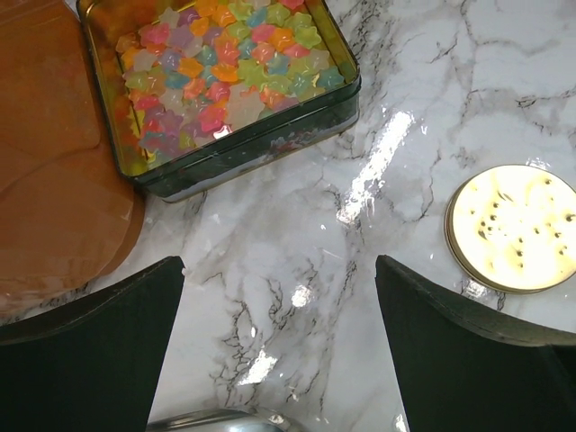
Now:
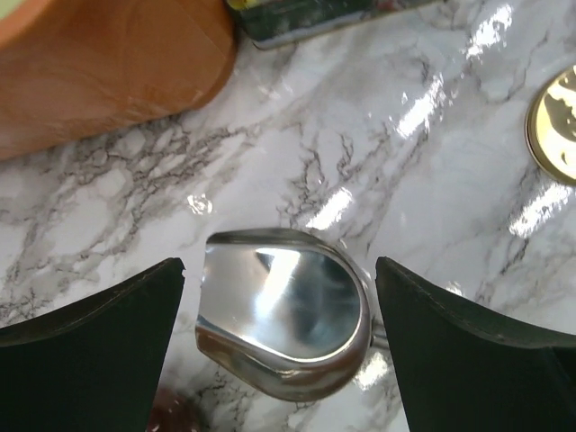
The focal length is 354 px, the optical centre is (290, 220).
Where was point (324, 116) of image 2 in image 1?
[245, 261]
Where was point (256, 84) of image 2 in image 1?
[168, 238]
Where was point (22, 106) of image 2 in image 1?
out of view
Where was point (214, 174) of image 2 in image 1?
hidden
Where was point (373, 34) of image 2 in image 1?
[279, 173]
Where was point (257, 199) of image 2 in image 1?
[186, 367]
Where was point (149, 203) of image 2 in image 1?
hidden
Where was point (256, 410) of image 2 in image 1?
out of view
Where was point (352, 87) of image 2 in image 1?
[269, 227]
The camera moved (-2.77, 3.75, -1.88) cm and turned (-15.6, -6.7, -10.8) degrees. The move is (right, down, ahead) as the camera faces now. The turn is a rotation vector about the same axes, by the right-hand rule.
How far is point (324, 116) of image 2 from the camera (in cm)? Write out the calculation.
Same point in image 1: (245, 261)
Lens distortion: small
Corrected for the turn = (245, 261) rotated by (15.6, 6.7, 10.8) degrees = (289, 159)
Disparity in y = 159 − 116 = 43 px
Pixels from centre = 159 − 220 = -61 px
Depth = (focal length × move down − pixels from centre × move ahead) ÷ disparity = (354 × 3.75 − (-61) × (-1.88)) ÷ 43 = (1327.5 − 114.68) ÷ 43 = 1212.82 ÷ 43 = 28.2 cm
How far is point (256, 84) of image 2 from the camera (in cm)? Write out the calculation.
Same point in image 1: (168, 238)
Lens distortion: small
Corrected for the turn = (168, 238) rotated by (15.6, 6.7, 10.8) degrees = (218, 122)
Disparity in x = 218 − 256 = -38 px
Pixels from centre = 218 − 290 = -72 px
Depth = (focal length × move right − pixels from centre × move ahead) ÷ disparity = (354 × (-2.77) − (-72) × (-1.88)) ÷ (-38) = (-980.58 − 135.36) ÷ (-38) = -1115.94 ÷ (-38) = 29.4 cm
